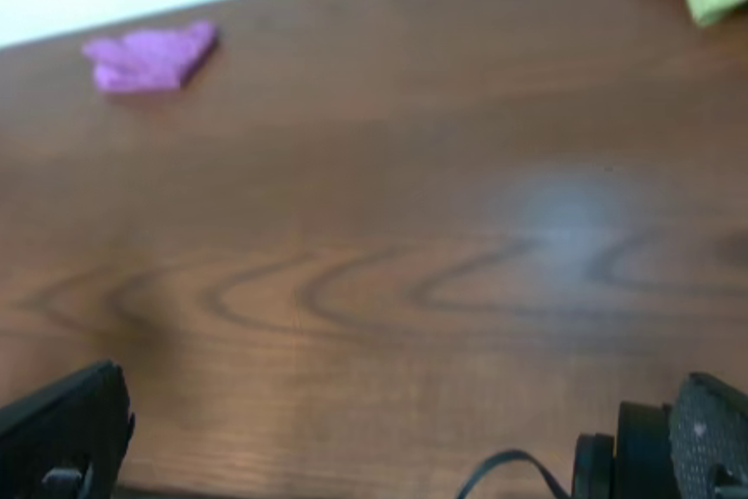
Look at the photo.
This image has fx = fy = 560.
[request] The length of the purple cloth @ x=146, y=61 is what in cm? No need to be exact. Spell it out.
[reply] sixteen centimetres
